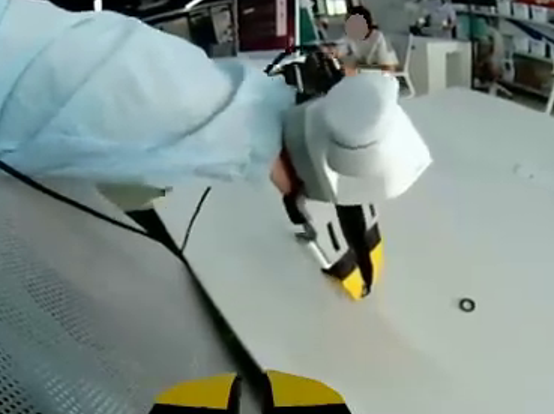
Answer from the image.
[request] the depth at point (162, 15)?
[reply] Around 391.4 cm.
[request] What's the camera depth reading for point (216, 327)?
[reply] Roughly 33.4 cm.
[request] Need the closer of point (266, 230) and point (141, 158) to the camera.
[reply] Looks like point (141, 158).
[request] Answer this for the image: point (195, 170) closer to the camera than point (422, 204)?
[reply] yep
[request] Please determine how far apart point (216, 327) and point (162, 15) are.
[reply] ~494.9 cm
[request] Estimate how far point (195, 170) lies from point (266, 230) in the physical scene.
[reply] Close to 25.8 cm.
